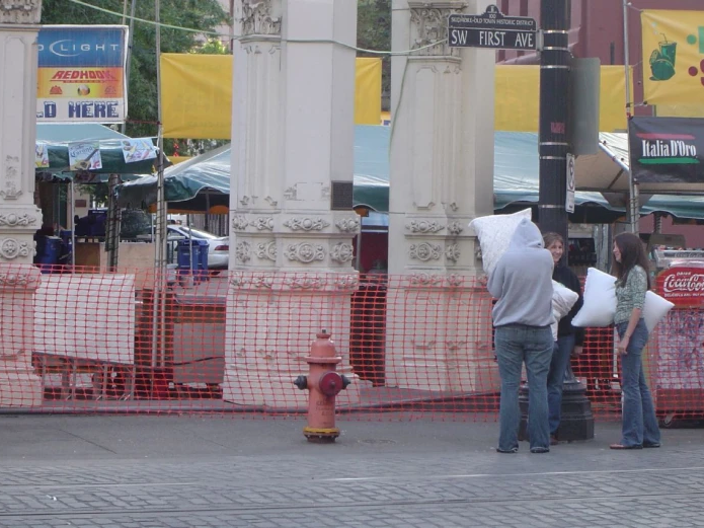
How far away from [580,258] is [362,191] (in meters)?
8.39

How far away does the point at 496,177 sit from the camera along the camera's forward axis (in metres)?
16.5

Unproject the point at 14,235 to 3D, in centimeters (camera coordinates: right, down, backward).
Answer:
(-303, -25, -1109)

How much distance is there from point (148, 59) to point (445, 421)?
21.8 metres

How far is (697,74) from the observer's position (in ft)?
41.2

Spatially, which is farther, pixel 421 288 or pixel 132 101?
pixel 132 101

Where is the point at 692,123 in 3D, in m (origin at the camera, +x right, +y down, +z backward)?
(3.42, -1.42, -12.37)

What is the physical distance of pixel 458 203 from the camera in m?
13.2

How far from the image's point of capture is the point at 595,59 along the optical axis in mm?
10346

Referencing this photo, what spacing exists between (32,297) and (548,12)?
5233 millimetres

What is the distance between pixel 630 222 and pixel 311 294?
4243 millimetres

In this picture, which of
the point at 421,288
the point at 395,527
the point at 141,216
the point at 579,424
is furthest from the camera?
the point at 141,216

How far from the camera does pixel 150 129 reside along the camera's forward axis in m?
34.7

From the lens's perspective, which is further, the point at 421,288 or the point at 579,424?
the point at 421,288

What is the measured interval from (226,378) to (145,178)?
300 inches

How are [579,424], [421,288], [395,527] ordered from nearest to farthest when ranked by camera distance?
[395,527], [579,424], [421,288]

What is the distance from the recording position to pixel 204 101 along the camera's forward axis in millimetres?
16842

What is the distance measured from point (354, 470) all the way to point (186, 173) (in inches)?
332

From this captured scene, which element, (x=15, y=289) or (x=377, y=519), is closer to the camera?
(x=377, y=519)

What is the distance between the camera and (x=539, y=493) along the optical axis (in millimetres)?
7606

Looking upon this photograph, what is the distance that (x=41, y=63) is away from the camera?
13.6 metres

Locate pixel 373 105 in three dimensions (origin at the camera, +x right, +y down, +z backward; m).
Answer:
(0.31, -2.28, -17.78)

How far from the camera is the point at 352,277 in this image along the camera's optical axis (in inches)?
454
